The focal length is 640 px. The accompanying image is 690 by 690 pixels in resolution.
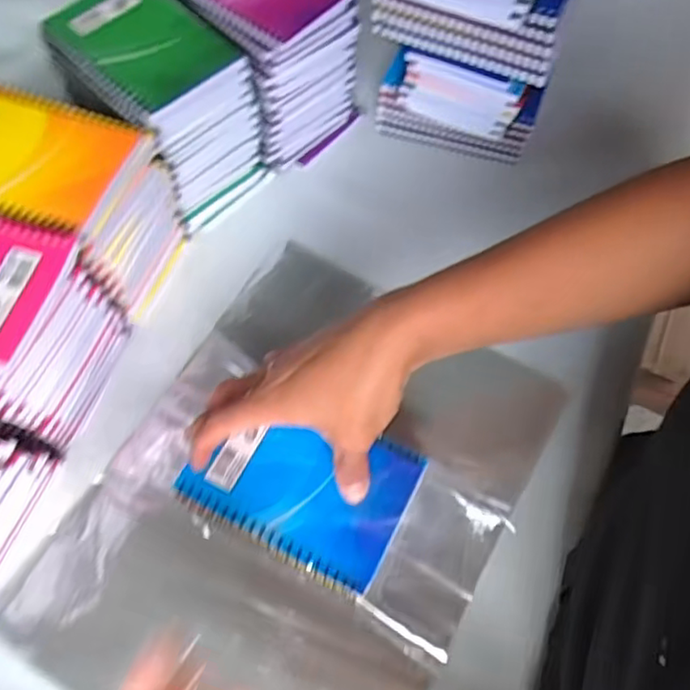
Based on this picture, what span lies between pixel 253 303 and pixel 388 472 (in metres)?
0.18

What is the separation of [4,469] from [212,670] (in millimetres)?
172

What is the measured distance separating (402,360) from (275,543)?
5.57 inches

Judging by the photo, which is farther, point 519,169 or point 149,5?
point 519,169

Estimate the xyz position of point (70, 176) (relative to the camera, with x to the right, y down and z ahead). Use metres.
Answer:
(-0.169, -0.104, 0.401)

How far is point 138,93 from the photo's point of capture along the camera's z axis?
0.42 metres

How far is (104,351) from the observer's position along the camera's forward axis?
1.512 ft

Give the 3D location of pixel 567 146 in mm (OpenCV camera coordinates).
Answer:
(196, -175, 547)

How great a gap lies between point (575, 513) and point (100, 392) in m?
0.34

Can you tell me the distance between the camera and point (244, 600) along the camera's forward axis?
429mm

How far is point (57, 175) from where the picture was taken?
1.314ft

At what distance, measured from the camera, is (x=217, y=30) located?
1.497ft

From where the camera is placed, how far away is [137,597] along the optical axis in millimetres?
425

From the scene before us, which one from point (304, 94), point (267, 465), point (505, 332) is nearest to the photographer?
point (505, 332)

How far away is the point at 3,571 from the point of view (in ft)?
1.42

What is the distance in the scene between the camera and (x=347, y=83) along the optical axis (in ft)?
1.76

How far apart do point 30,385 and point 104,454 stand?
10.1 centimetres

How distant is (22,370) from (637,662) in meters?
0.33

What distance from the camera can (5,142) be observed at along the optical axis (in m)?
0.41

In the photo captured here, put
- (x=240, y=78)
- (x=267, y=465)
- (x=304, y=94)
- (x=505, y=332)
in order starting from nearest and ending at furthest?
(x=505, y=332) → (x=267, y=465) → (x=240, y=78) → (x=304, y=94)

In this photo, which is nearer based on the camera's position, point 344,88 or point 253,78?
point 253,78

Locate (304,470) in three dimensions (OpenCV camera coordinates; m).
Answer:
(-0.024, 0.075, 0.398)

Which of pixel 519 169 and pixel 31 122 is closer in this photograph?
pixel 31 122
